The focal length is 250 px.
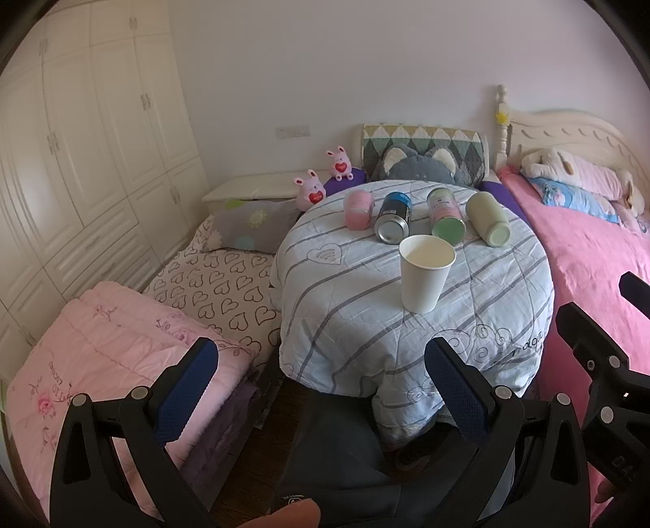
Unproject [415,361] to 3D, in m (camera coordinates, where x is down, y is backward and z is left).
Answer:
(0.124, -0.295, -0.127)

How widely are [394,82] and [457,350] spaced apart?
142.9cm

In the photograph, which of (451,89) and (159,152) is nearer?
(451,89)

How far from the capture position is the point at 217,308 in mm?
1011

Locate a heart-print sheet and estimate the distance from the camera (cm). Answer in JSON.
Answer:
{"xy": [219, 288], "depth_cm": 110.9}

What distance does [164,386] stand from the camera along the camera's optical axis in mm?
70

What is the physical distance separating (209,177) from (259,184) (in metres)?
0.75

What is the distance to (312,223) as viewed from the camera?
1.823 ft

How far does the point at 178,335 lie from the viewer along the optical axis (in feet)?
2.18

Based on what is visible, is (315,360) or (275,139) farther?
(275,139)

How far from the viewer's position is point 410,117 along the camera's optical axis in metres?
1.19

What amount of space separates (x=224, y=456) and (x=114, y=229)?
155.4 cm

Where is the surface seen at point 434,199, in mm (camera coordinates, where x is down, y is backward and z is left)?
(-139, -460, -235)

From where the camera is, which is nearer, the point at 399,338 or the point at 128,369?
the point at 399,338

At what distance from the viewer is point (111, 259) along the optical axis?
128.4 cm

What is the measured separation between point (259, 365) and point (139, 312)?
49.5cm

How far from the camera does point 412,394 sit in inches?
12.19

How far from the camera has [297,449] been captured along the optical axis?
356mm
